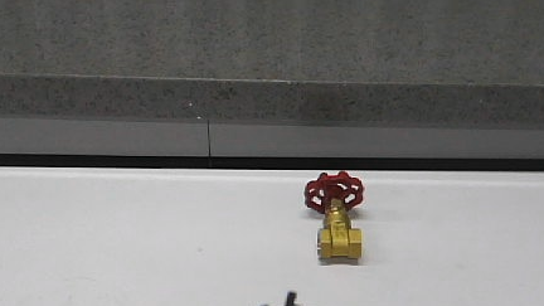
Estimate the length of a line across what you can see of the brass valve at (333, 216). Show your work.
Real size ≈ 7.2 cm
Endpoints: (333, 175), (333, 257)
Size in pixels = 257 − 175 = 82 px
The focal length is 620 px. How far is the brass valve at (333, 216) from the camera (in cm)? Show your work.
Depth = focal length × real size ÷ size in pixels = 620 × 7.2 ÷ 82 = 54.4 cm
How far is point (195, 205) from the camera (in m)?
0.557
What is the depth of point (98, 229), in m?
0.528
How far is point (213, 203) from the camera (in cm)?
56.1
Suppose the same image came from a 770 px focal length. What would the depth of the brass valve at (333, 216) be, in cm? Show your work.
Depth = focal length × real size ÷ size in pixels = 770 × 7.2 ÷ 82 = 67.6 cm
